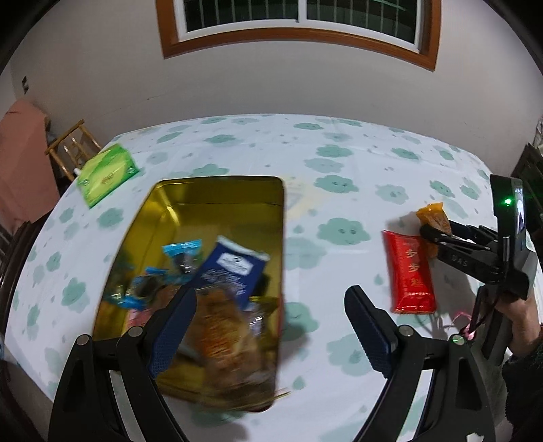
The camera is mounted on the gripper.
### How much more distant from the viewpoint is the point at column 223, row 75 than the point at column 263, row 268?
Options: 464 millimeters | 695 millimeters
695 millimeters

### Which is nearest the camera out of the point at column 374, row 229 and the point at column 308, row 385?
Options: the point at column 374, row 229 | the point at column 308, row 385
the point at column 308, row 385

### Please identify which of the point at column 279, row 394 and the point at column 438, row 148 is nearest the camera.
Options: the point at column 279, row 394 | the point at column 438, row 148
the point at column 279, row 394

### Please report the distance between the lens and the point at column 437, row 327.
Options: 164 millimeters | 310 millimeters
164 millimeters

### Give an estimate of the distance between the point at column 374, row 229 and the point at column 263, row 268.
Options: 160 millimeters | 93 millimeters
160 millimeters

